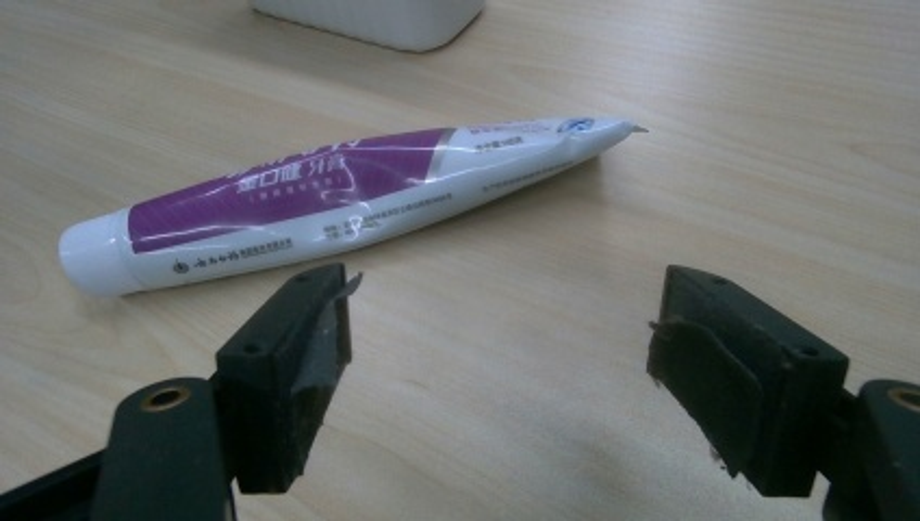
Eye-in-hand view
How much distance separates the camera from the tube seen at (326, 200)?
A) 0.16 meters B) 0.10 meters C) 0.06 meters

A)

How wide do my fingers need to spread to hold the tube seen at (326, 200)?
A) 0.02 meters B) 0.04 meters C) 0.01 meters D) 0.08 meters

B)

Let me know the length of the tube seen at (326, 200).
A) 0.09 meters B) 0.19 meters C) 0.04 meters

B)

